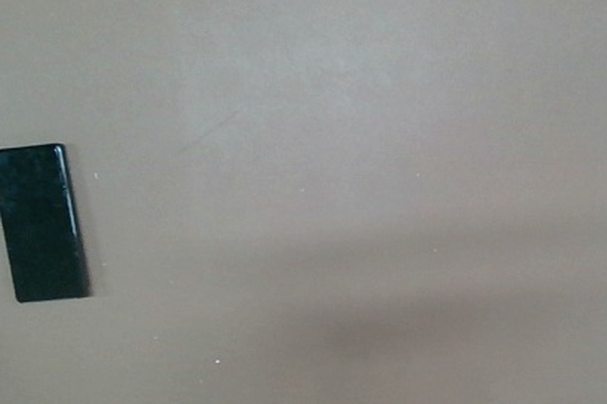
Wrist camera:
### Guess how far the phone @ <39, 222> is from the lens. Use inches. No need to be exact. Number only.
23

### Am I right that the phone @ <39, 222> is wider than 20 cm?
nope

